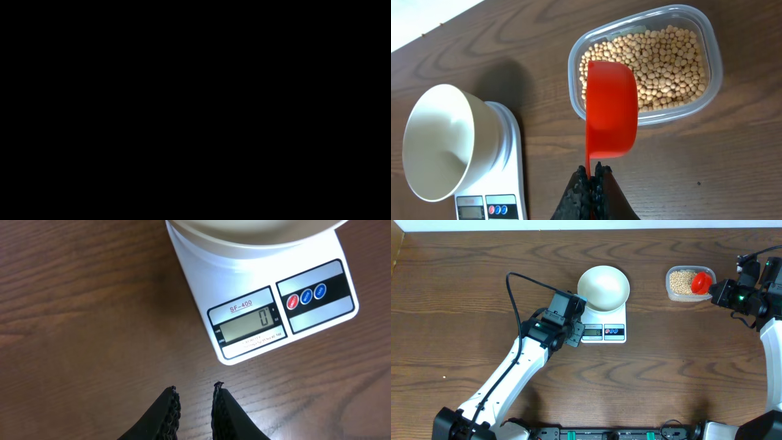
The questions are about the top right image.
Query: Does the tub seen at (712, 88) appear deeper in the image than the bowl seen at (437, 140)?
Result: No
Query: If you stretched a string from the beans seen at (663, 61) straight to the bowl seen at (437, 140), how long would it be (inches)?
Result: 15.2 inches
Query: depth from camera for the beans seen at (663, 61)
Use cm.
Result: 24.7 centimetres
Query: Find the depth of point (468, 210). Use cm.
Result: 38.6 centimetres
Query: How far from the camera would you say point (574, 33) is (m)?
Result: 0.366 metres
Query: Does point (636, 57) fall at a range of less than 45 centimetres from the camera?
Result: Yes
